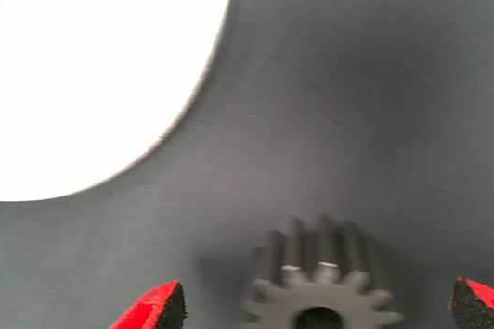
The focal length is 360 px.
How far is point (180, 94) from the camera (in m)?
0.086
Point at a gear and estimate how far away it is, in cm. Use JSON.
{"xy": [318, 321], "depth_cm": 9.5}
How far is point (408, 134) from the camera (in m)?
0.096
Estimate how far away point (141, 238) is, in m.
0.114
